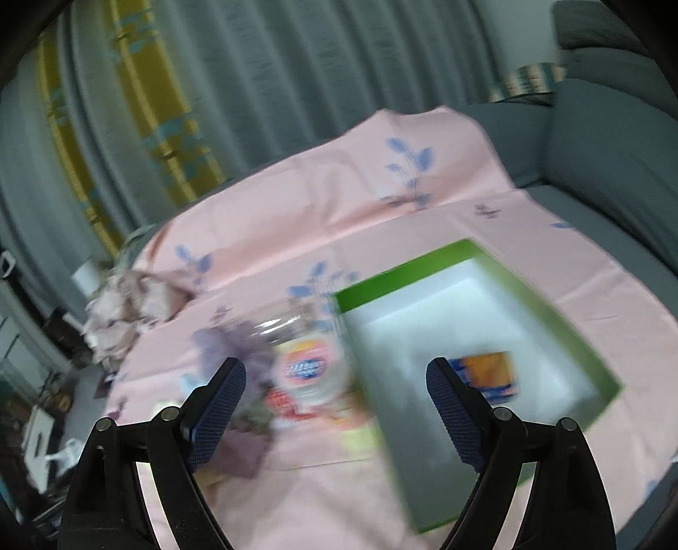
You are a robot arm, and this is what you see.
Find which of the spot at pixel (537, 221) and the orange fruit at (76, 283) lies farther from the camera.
Not visible
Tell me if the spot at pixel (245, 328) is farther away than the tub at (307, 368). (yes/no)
Yes
